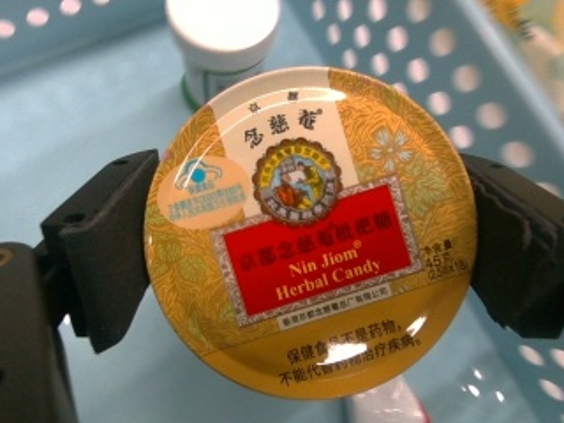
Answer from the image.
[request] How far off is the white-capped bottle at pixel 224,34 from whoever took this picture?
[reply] The depth is 0.133 meters.
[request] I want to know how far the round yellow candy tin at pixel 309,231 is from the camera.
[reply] The round yellow candy tin at pixel 309,231 sits about 0.071 meters away.
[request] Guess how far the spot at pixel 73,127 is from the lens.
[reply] Approximately 0.176 meters.
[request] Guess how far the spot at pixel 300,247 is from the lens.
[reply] Estimated at 0.071 meters.
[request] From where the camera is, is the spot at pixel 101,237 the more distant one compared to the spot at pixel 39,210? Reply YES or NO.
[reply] NO
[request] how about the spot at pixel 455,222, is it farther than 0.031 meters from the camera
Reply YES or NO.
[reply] YES
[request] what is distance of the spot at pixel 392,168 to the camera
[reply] 0.072 meters or so.
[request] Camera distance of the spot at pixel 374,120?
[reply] It's about 0.072 meters away.
